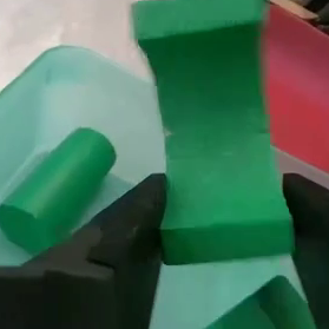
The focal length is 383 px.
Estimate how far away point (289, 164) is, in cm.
19.8
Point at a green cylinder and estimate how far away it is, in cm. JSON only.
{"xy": [56, 190], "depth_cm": 16.9}
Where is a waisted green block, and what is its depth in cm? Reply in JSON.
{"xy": [211, 131], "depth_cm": 9.7}
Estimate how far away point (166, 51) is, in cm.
8.9
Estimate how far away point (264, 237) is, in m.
0.09
